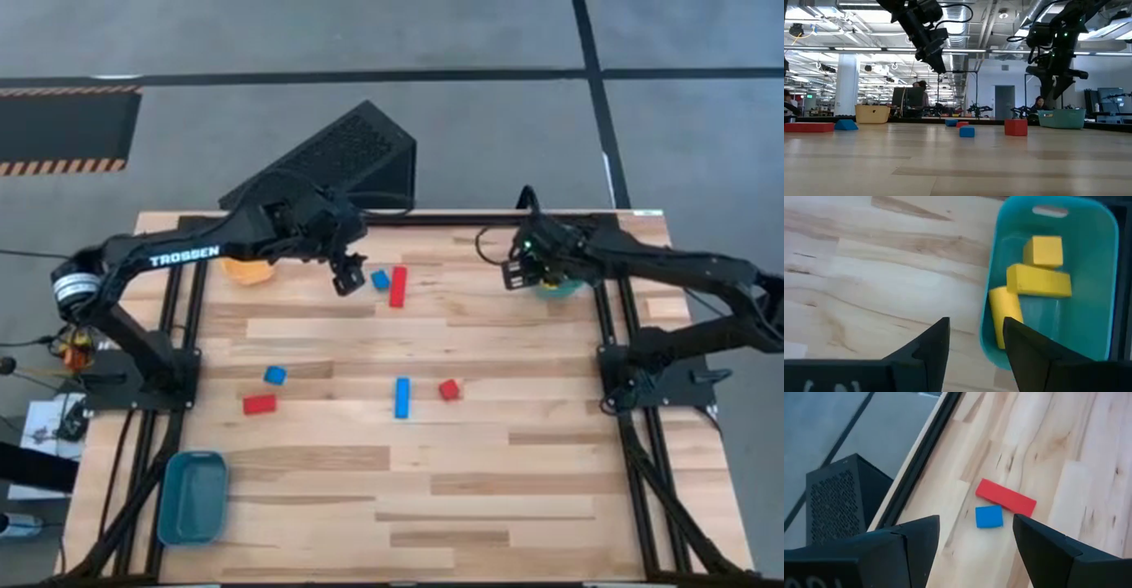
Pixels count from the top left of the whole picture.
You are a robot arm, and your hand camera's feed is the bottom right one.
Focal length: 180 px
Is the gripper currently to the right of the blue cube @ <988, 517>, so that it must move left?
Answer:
no
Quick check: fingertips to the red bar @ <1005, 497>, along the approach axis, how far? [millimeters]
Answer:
156
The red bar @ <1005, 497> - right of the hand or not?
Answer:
yes
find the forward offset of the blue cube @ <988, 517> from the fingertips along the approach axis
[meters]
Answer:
0.136
